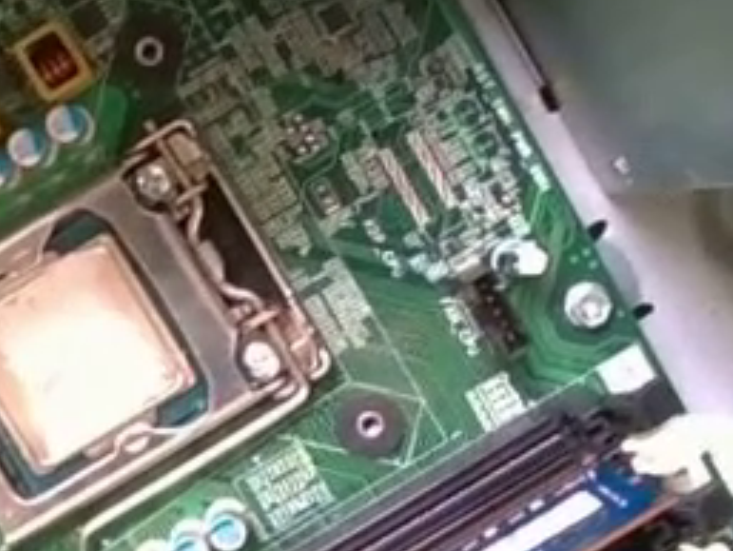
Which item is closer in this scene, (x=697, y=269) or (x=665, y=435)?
(x=665, y=435)

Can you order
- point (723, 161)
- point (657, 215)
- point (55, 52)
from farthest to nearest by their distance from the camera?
point (657, 215)
point (55, 52)
point (723, 161)

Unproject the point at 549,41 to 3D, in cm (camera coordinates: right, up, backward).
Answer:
(3.1, 4.0, -20.0)

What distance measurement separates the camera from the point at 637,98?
180mm

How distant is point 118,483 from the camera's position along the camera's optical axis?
7.47 inches

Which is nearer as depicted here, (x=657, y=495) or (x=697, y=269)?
(x=657, y=495)

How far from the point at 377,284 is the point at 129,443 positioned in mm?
51

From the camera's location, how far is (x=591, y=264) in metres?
0.20

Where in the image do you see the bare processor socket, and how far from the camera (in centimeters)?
(67, 364), 18.6 centimeters

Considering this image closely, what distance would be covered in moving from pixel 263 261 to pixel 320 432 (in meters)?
0.03

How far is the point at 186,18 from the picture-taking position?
7.59 inches

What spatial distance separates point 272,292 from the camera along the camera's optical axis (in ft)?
0.64

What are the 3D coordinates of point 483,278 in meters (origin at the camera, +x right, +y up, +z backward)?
(0.019, -0.001, -0.192)

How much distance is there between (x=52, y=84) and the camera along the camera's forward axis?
18.3 centimetres

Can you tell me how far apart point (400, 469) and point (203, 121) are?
0.07m

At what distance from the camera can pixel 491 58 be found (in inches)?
8.22

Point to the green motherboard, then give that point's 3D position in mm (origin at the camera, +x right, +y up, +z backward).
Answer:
(169,35), at (-34, 41, -193)

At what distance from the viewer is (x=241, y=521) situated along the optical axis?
0.636 feet
